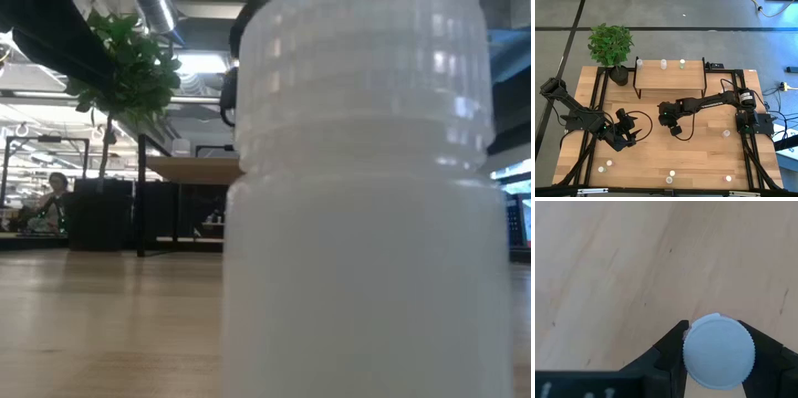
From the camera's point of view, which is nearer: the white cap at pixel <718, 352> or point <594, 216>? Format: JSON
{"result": "white cap at pixel <718, 352>"}
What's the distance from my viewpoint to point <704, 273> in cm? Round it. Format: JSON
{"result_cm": 16}
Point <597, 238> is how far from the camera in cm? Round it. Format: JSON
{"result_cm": 17}
